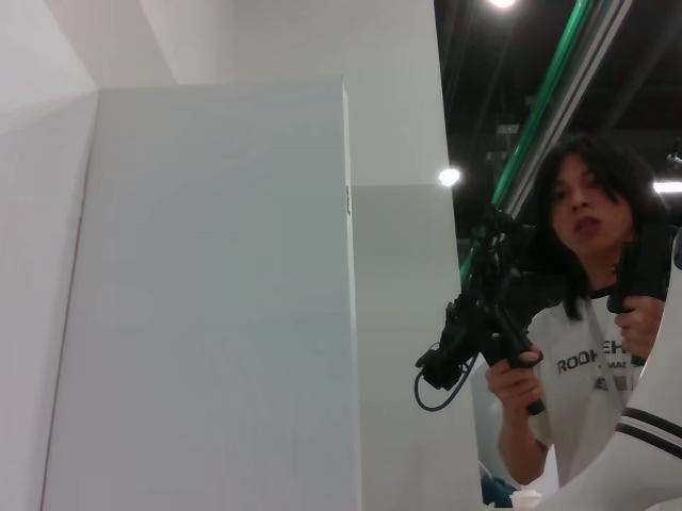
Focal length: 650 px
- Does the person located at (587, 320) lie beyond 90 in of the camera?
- no
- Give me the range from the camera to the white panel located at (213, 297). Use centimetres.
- 84.1 cm
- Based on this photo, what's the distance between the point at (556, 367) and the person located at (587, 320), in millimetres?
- 101 mm
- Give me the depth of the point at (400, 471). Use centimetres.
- 166.2 cm
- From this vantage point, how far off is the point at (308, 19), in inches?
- 84.0 in
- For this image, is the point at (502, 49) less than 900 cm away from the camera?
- yes
